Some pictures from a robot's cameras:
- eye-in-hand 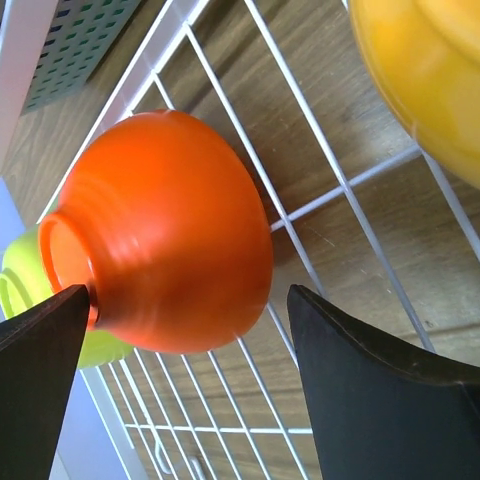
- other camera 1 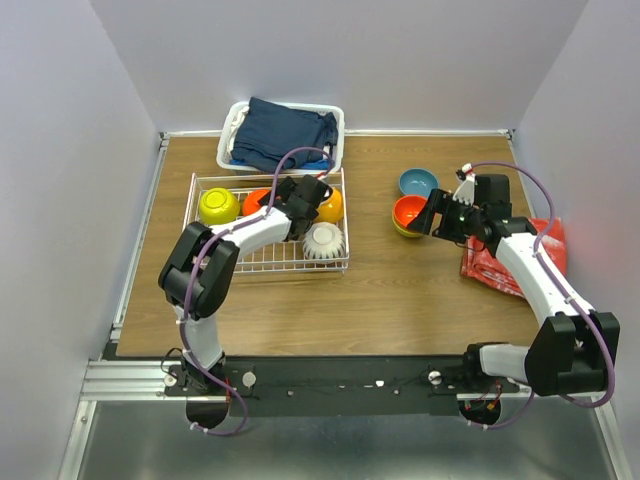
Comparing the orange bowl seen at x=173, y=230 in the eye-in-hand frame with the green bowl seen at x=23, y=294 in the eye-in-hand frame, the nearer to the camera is the orange bowl.
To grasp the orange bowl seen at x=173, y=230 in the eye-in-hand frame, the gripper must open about 99 millimetres.
